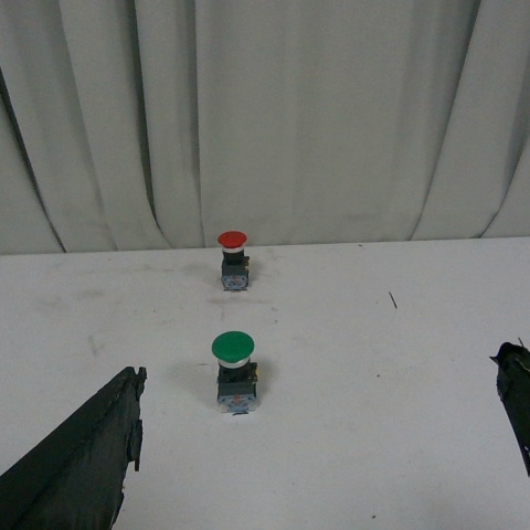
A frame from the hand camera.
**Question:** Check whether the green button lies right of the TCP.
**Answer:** no

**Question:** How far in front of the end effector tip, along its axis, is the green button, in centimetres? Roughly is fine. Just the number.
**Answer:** 23

